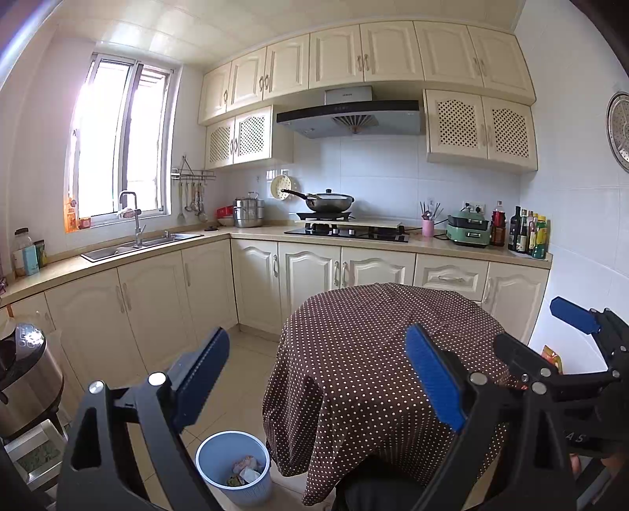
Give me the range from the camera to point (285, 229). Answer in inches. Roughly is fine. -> Somewhere near 67 inches.
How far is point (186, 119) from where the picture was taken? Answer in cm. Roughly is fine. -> It's about 162 centimetres away.
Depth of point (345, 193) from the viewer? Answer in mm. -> 1819 millimetres from the camera.
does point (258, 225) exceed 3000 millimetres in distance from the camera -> no
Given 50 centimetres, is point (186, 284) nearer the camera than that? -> no
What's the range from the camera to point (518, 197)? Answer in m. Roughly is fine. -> It's about 1.27 metres away.
